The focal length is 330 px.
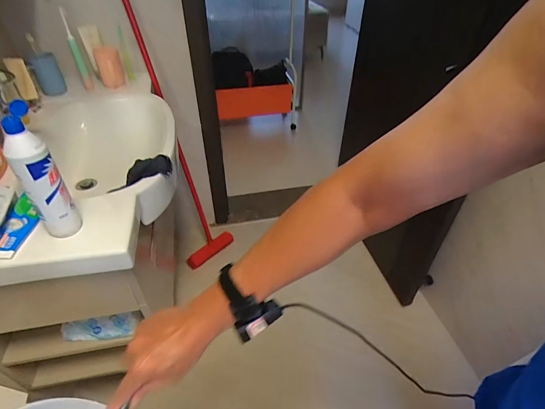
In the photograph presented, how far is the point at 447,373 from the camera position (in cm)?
117.6

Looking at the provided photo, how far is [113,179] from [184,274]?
57.3 centimetres

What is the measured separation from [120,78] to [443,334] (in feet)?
5.105

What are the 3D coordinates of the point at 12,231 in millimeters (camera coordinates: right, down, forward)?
(-492, 53, 612)

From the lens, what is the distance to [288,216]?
1.288ft

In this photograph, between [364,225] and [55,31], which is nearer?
[364,225]

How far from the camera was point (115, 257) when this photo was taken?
2.005 feet

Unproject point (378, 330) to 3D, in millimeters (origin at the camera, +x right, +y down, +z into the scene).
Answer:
(431, 518, 1324)

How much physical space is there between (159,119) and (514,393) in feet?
3.839

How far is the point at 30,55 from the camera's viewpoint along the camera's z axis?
1043 millimetres

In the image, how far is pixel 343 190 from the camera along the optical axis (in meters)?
0.360

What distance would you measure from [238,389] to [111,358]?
1.417 ft

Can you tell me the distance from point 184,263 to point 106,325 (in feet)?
2.284

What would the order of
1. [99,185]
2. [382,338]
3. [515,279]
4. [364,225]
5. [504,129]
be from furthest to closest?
[382,338] > [515,279] > [99,185] > [364,225] > [504,129]

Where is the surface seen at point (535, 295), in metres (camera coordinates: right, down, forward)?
(0.860, 0.301, 1.070)

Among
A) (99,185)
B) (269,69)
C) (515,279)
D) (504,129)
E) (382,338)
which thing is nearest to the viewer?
(504,129)

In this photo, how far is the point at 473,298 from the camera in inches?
45.80

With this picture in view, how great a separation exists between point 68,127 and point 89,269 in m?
0.623

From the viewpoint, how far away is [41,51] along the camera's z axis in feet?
3.489

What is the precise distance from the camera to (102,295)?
0.701 m

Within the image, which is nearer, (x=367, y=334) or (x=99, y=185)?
(x=99, y=185)

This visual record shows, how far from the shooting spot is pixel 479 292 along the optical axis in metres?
1.150

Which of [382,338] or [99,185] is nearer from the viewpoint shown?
[99,185]
